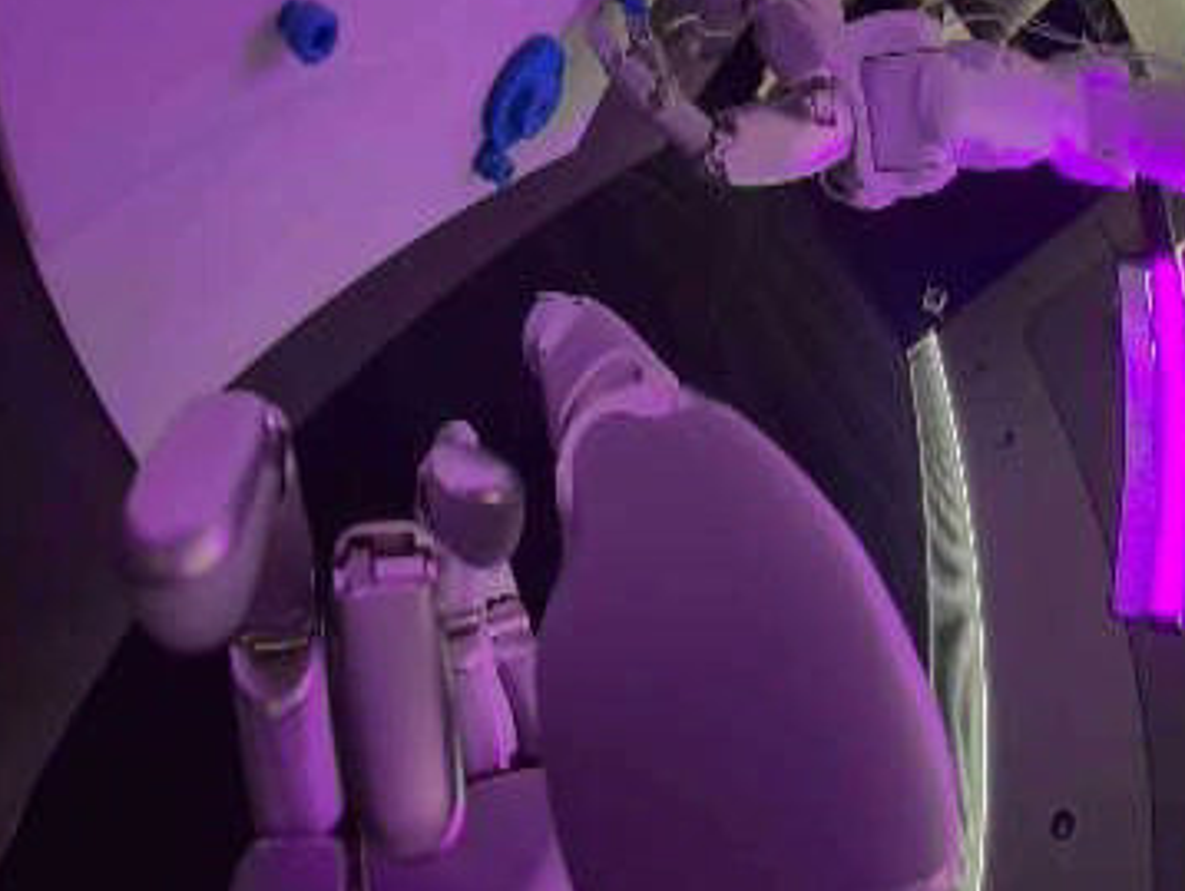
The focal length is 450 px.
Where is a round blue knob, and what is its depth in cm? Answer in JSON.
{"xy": [521, 87], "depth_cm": 20.1}
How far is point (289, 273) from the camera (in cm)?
16.1
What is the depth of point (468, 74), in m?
0.173
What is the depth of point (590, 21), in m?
0.218
